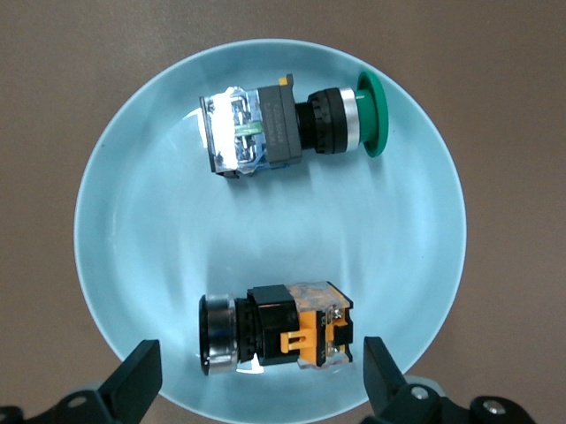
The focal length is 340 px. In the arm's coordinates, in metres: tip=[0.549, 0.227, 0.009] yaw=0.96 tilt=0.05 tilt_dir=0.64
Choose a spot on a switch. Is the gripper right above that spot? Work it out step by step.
Switch: pixel (275, 330)
Spot straight below the gripper: (264, 345)
Offset right in the image ≈ 0.005 m
Offset up in the image ≈ 0.015 m
Image right, in the arm's axes = (cos(yaw), sin(yaw)) = (cos(0.96), sin(0.96)) = (0.574, 0.819)
Image up, in the arm's axes = (-sin(yaw), cos(yaw)) = (-0.819, 0.574)
Move = offset right * image right + offset up * image up = 0.005 * (0.574, 0.819) + 0.015 * (-0.819, 0.574) = (-0.009, 0.013) m
Goal = tip + move = (0.549, 0.227) + (-0.009, 0.013) = (0.540, 0.240) m
Distance to move = sqrt((-0.009)^2 + 0.013^2) = 0.016 m
Lined up (within 0.02 m)? 0.016 < 0.02, so yes
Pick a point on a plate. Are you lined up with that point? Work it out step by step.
Plate: pixel (178, 247)
Spot straight below the gripper: (264, 345)
Offset right in the image ≈ -0.044 m
Offset up in the image ≈ 0.045 m
Image right, in the arm's axes = (cos(yaw), sin(yaw)) = (cos(0.96), sin(0.96)) = (0.574, 0.819)
Image up, in the arm's axes = (-sin(yaw), cos(yaw)) = (-0.819, 0.574)
Move = offset right * image right + offset up * image up = -0.044 * (0.574, 0.819) + 0.045 * (-0.819, 0.574) = (-0.062, -0.010) m
Goal = tip + move = (0.549, 0.227) + (-0.062, -0.010) = (0.487, 0.217) m
Distance to move = sqrt((-0.062)^2 + (-0.010)^2) = 0.063 m
Lined up (within 0.02 m)? 0.063 >= 0.02, so no
